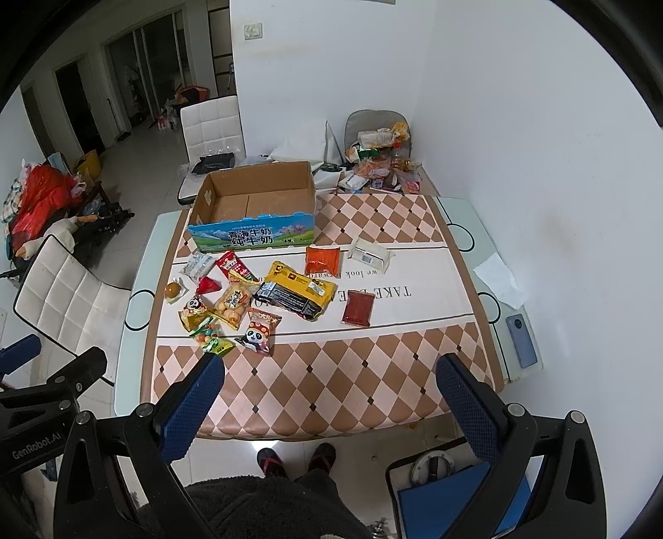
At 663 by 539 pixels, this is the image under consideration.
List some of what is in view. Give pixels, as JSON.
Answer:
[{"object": "phone", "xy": [523, 340]}]

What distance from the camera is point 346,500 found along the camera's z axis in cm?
41.4
